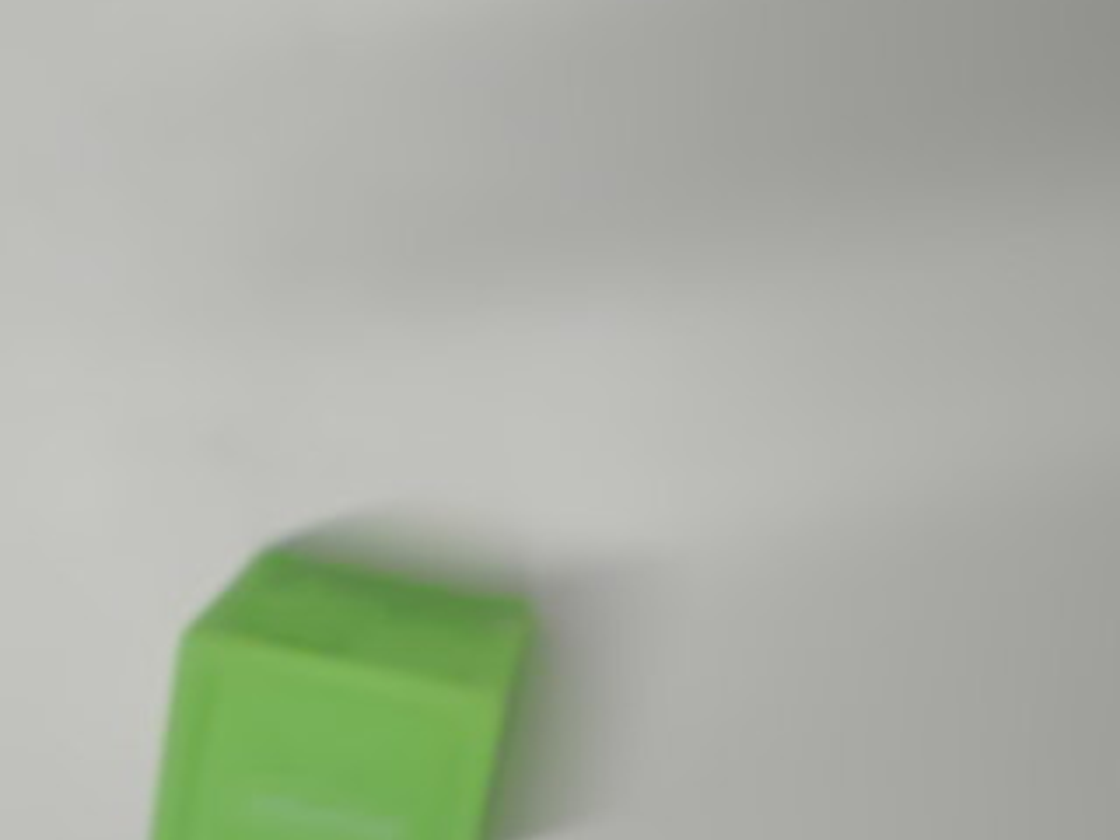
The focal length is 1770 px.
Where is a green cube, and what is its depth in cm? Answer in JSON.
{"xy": [341, 691], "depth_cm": 28.6}
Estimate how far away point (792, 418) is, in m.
0.331
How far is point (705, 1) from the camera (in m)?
0.311
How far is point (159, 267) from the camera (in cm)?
32.4
